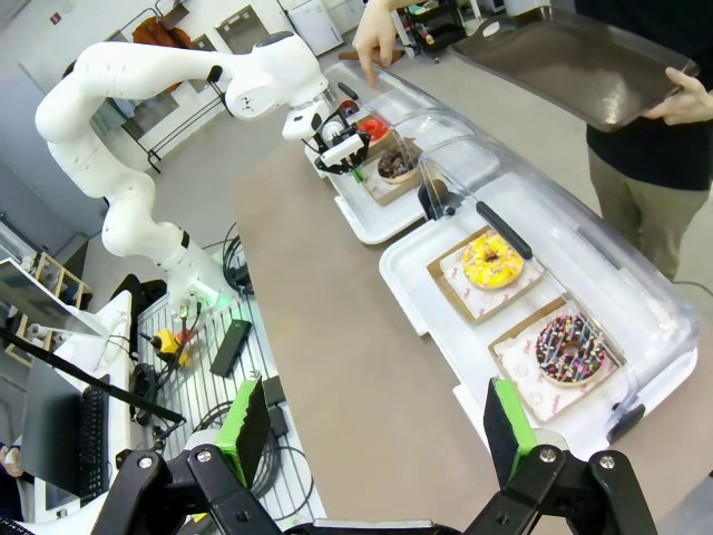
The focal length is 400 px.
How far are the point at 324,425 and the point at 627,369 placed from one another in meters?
0.432

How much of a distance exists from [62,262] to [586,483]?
16.732ft

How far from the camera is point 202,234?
2.646 m

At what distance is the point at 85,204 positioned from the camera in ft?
12.186

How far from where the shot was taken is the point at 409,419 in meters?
0.536

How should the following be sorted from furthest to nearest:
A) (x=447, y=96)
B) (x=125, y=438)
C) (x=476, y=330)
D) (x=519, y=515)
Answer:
(x=447, y=96) > (x=125, y=438) > (x=476, y=330) > (x=519, y=515)

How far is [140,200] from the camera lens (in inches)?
32.45

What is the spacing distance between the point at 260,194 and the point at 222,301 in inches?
11.92

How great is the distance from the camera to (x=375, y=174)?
85.1cm

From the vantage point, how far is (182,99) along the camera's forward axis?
12.183 feet

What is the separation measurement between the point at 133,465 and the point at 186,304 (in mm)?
1020

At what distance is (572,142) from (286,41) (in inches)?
67.65

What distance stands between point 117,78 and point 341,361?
2.049 feet

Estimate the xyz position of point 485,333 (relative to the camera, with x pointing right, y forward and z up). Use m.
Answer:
(0.181, 0.552, -0.081)

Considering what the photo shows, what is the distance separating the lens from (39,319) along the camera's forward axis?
0.978m

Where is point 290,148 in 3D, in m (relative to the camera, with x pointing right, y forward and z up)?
(-0.189, 1.088, 0.359)

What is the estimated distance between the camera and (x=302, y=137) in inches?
26.73

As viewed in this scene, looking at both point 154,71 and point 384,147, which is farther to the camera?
point 384,147

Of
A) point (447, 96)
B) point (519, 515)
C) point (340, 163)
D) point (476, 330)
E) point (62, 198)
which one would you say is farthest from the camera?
point (62, 198)

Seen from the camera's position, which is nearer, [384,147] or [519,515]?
[519,515]

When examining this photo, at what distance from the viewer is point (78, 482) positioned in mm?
802

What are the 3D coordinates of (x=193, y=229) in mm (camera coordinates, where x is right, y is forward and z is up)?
(-1189, 2757, 345)
